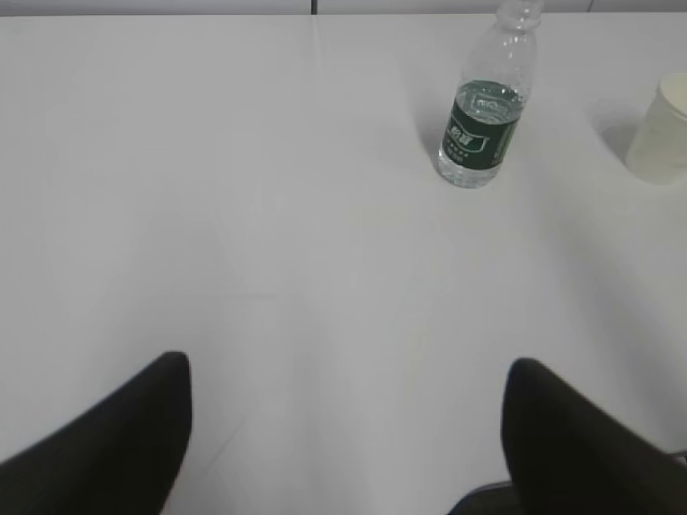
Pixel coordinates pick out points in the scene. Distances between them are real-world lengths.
pixel <185, 241> / pixel <2, 195> distance: 0.17 m.
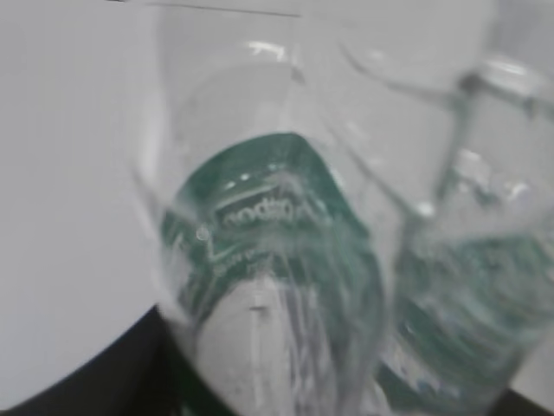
pixel <8, 352> / pixel <3, 141> distance: 0.13 m.
